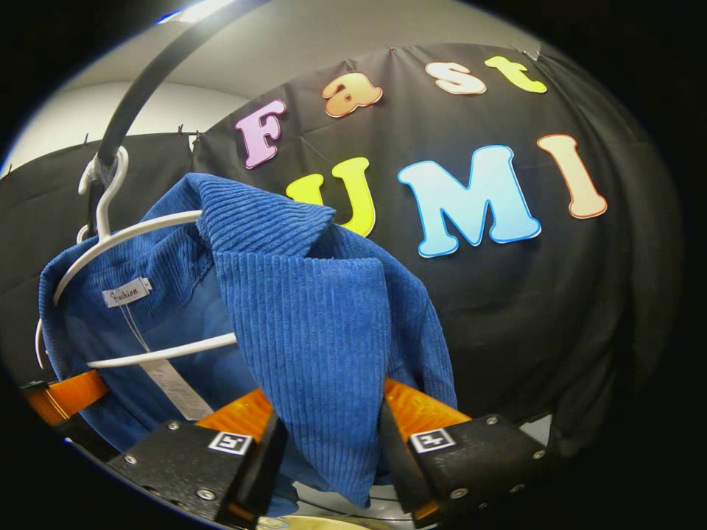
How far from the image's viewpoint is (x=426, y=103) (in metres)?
0.612

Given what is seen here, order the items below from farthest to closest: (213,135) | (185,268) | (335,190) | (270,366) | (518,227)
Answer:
(213,135) > (335,190) > (518,227) > (185,268) > (270,366)

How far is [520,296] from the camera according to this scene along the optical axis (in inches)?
23.29

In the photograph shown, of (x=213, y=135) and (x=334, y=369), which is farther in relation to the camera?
(x=213, y=135)

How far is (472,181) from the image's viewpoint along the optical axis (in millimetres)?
614

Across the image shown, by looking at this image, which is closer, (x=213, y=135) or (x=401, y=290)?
(x=401, y=290)

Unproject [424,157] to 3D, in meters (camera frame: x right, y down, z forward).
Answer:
(0.236, -0.390, 0.666)

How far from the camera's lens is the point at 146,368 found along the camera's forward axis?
123 mm

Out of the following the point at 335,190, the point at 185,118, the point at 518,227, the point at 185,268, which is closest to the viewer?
the point at 185,268

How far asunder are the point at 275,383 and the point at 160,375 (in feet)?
0.468

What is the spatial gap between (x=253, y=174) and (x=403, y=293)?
3.326 ft

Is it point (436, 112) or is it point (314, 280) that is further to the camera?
point (436, 112)

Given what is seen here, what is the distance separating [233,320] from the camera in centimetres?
9.3

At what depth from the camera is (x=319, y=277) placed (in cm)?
11.0

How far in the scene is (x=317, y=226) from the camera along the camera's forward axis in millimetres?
124

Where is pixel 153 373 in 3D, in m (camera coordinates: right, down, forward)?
(-0.168, 0.106, 0.126)

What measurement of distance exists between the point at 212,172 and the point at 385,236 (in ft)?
3.020

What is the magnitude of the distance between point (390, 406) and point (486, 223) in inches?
26.90

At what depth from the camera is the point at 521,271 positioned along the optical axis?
0.586 meters

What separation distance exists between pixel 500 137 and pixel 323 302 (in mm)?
818

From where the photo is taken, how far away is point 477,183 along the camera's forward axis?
60.8cm

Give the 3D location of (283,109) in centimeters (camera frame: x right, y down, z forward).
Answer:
(-28.6, -78.7, 79.8)

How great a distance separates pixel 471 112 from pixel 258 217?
84.2cm
